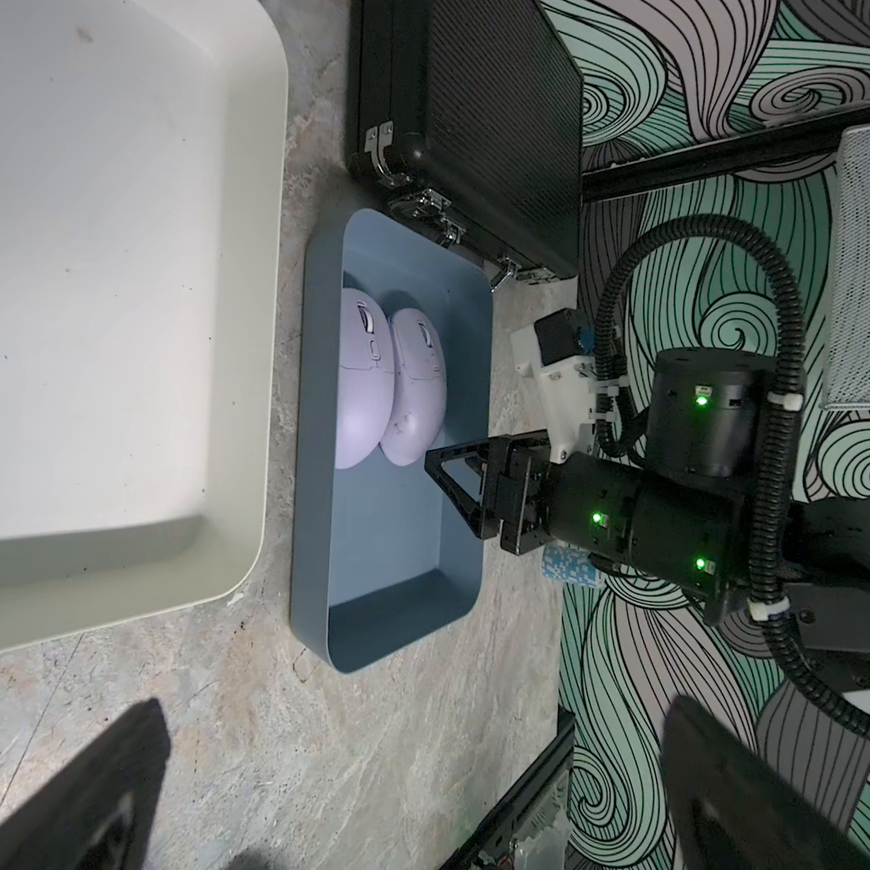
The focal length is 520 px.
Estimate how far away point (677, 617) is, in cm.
69.8
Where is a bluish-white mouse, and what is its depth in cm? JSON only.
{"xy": [419, 403], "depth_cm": 37.8}
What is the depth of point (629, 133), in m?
0.678
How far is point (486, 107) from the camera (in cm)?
38.5
